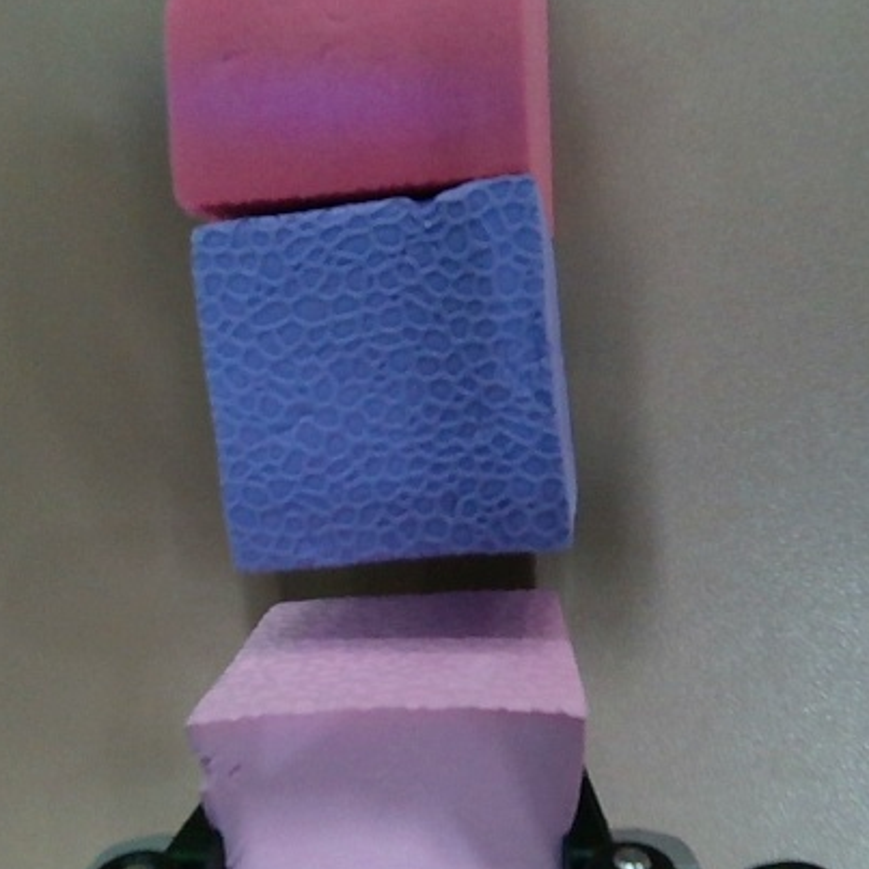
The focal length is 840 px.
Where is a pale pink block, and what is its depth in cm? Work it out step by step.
Location: (387, 742)
Edge pixels: (205, 791), (576, 791)
Span in pixels = 576 − 205 = 371 px
Physical span ≈ 5.7 cm
Depth = focal length × physical span ÷ span in pixels = 840 × 5.7 ÷ 371 = 12.9 cm
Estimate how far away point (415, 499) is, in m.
0.135
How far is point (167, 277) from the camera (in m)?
0.202
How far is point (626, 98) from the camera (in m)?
0.180
